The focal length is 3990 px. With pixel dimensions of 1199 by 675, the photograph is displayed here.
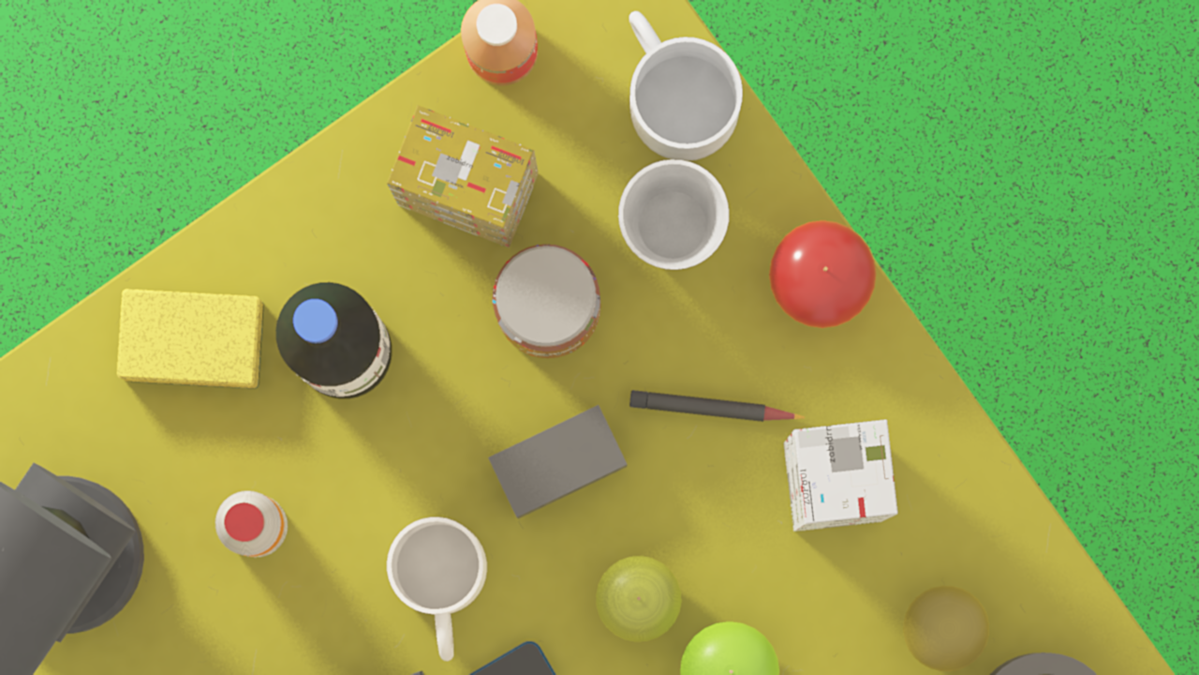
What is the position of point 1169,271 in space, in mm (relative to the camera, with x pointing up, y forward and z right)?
(65, 3941, 563)

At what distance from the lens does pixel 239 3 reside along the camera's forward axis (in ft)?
13.02

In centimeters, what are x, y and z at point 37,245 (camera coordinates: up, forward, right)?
(9.1, 395.0, -55.7)

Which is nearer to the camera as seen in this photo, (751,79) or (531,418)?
(531,418)

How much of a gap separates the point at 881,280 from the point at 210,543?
0.57 metres

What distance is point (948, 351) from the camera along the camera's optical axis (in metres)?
3.94

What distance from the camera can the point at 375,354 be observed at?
2.98 m

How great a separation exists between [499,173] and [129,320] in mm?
329

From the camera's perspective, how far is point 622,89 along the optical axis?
3165 millimetres

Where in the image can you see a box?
[840, 475]

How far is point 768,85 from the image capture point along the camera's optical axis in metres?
3.96

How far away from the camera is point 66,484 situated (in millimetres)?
3037

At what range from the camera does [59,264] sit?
3949 millimetres

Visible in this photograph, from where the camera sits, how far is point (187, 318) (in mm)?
3112

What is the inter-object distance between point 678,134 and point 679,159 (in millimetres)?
20

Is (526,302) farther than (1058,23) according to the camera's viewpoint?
No

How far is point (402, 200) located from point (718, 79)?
0.897ft
